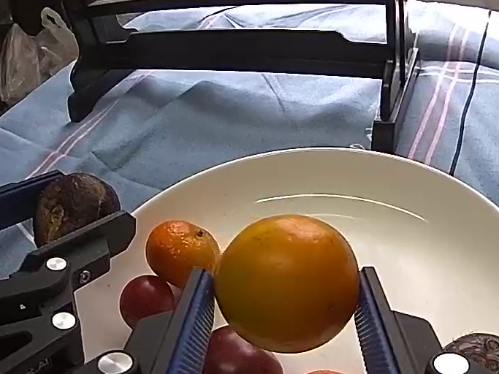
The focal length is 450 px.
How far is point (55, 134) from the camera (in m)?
0.445
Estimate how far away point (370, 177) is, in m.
0.277
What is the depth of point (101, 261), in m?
0.152
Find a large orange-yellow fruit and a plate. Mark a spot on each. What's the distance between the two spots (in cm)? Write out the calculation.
Large orange-yellow fruit: pixel (286, 283), depth ≈ 10.8 cm
Plate: pixel (465, 253), depth ≈ 23.1 cm
Gap in the image plane ≈ 10.1 cm
Depth gap = 23.1 - 10.8 = 12.3 cm
Total distance = √(gap in the image plane² + depth gap²) = √(10.1² + 12.3²) = 15.9 cm
